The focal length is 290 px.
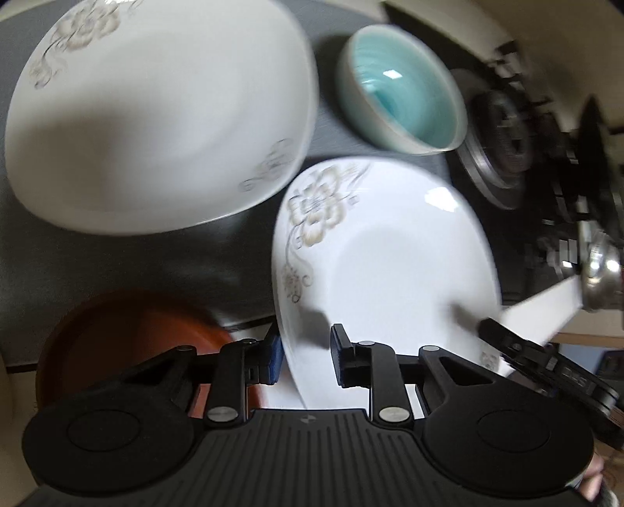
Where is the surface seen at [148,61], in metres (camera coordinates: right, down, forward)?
(-0.100, -0.123, 0.127)

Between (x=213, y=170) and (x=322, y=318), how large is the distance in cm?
10.0

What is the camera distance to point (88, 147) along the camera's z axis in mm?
115

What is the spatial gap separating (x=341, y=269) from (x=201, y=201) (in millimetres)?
89

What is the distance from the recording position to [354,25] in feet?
0.685

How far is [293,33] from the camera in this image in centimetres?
15.0

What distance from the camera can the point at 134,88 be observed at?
0.125m

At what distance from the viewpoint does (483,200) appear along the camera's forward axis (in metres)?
0.286

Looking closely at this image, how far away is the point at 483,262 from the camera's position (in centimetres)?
22.0

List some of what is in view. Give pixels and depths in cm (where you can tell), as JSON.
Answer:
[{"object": "larger white flowered plate", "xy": [155, 113], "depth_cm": 13.2}, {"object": "brown bowl", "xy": [129, 335], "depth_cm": 12.9}, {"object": "teal bowl", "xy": [405, 105], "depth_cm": 22.2}, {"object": "steel ladle", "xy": [601, 268]}, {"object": "dark mat", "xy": [129, 265], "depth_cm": 13.6}]

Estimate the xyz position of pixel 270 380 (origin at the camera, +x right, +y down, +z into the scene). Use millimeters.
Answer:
(-15, 46, 105)

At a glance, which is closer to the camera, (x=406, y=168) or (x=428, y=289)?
(x=406, y=168)

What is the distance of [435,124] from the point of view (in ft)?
0.713

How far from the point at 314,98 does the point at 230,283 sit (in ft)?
0.390

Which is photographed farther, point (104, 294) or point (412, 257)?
point (412, 257)

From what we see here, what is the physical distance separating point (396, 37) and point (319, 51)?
6.8 centimetres

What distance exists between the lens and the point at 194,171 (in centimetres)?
13.9

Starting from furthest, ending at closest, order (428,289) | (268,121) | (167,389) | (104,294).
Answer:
(428,289) > (268,121) > (104,294) > (167,389)
